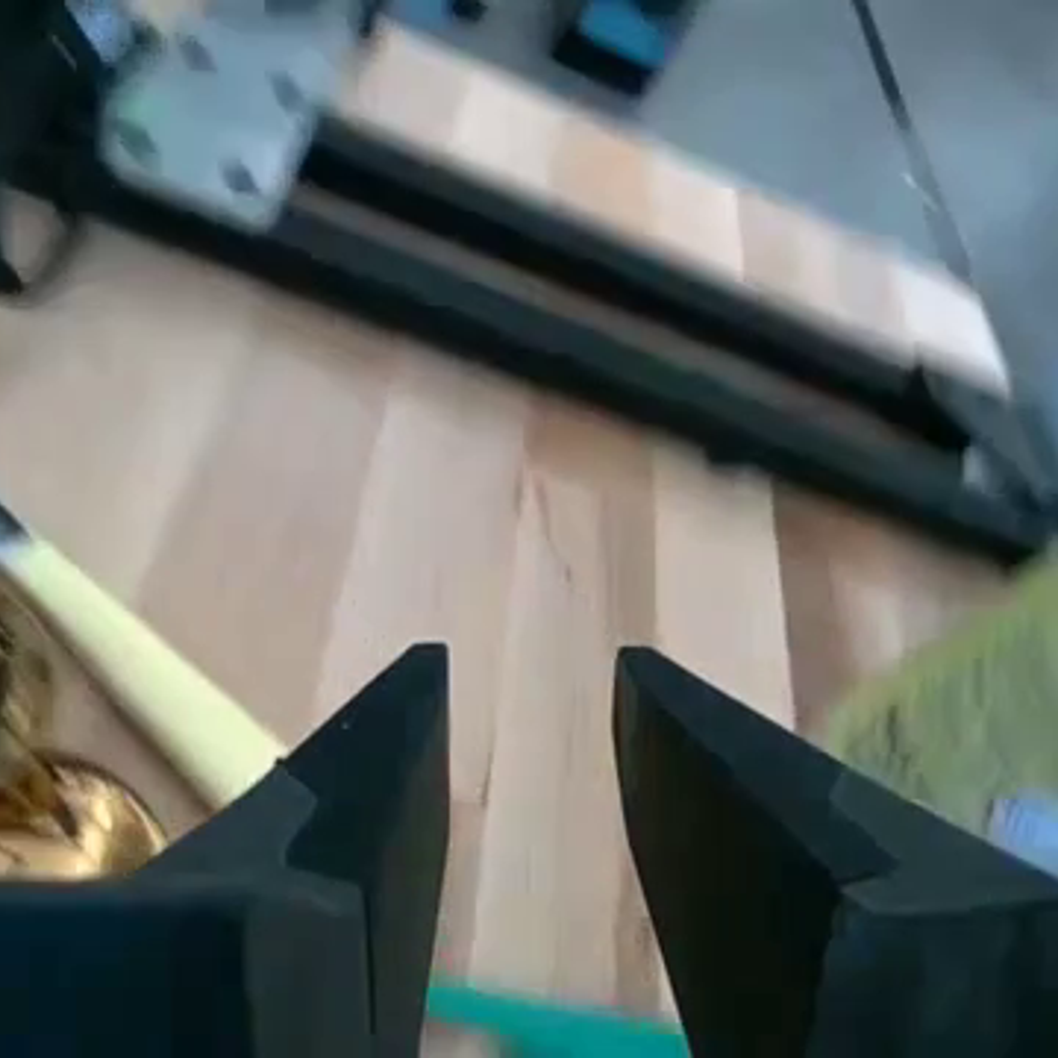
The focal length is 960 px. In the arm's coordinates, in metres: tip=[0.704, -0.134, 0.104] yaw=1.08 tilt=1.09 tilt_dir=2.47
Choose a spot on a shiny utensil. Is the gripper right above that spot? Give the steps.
Shiny utensil: pixel (201, 730)
Spot straight below the gripper: (324, 946)
Error right in the image ~ -0.031 m
Error up in the image ~ 0.037 m
Image right, in the arm's axes = (cos(yaw), sin(yaw)) = (cos(1.08), sin(1.08)) = (0.471, 0.882)
Image up, in the arm's axes = (-sin(yaw), cos(yaw)) = (-0.882, 0.471)
Move = error right * image right + error up * image up = -0.031 * (0.471, 0.882) + 0.037 * (-0.882, 0.471) = (-0.047, -0.010) m
Goal = tip + move = (0.704, -0.134) + (-0.047, -0.010) = (0.657, -0.144) m
Distance to move = sqrt((-0.047)**2 + (-0.010)**2) = 0.048 m
Lined up (within 0.02 m)? 0.048 >= 0.02, so no
